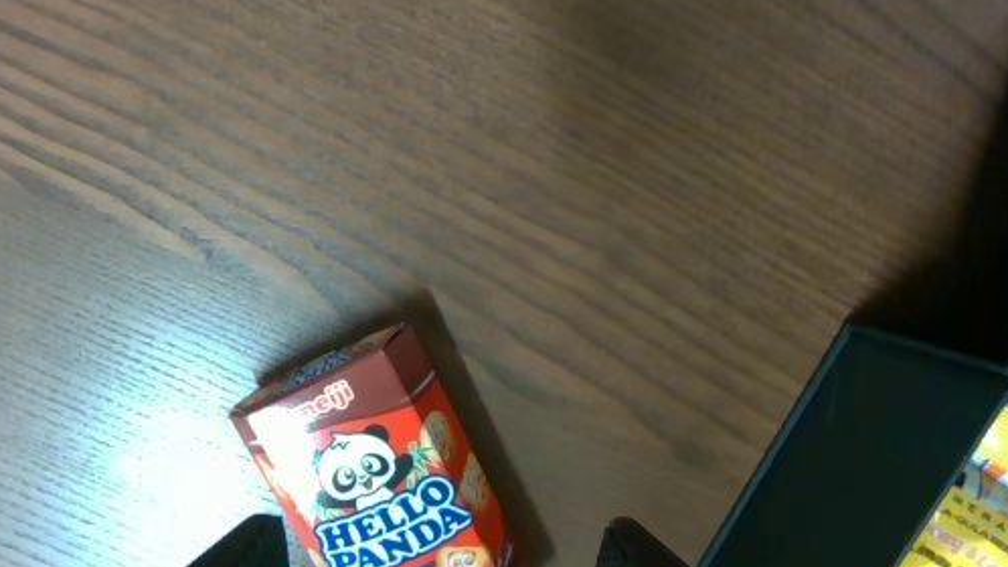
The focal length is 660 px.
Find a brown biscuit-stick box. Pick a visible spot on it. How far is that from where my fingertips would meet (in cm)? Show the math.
Where the fingertips would meet: pixel (431, 550), depth ≈ 9.5 cm
Brown biscuit-stick box: pixel (349, 428), depth ≈ 24.1 cm
Forward = object depth - fingertip depth = 24.1 - 9.5 = 14.6 cm
Right of the fingertips ≈ -3.1 cm
Down from the fingertips ≈ 0.7 cm
Distance = √(forward² + right² + down²) = √(14.6² + (-3.1)² + 0.7²) = 14.9 cm
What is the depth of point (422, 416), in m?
0.244
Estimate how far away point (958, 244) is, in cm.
28.5
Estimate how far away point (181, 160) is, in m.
0.259
